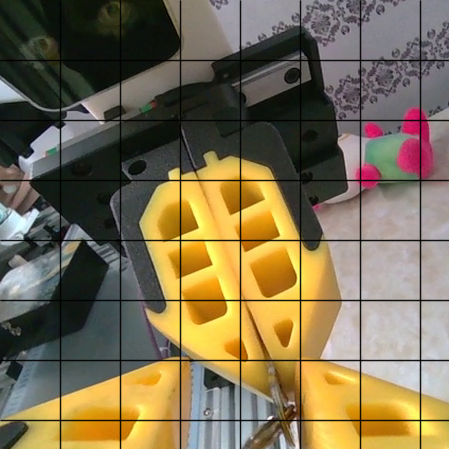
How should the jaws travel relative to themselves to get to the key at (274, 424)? Move 0.006 m right, 0.005 m down and 0.009 m back.
